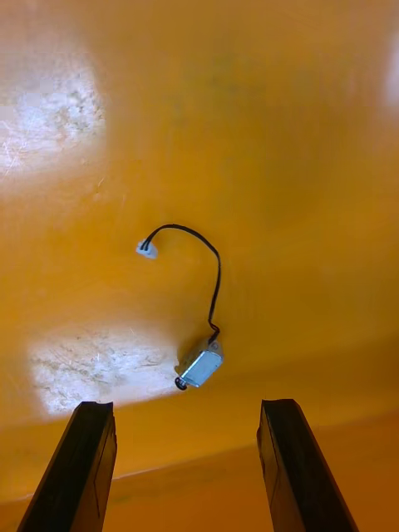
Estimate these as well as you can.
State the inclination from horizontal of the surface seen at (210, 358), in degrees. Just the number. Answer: 4
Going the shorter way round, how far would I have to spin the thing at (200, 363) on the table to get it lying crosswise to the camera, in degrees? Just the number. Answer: 51
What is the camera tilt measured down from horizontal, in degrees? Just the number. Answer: 66
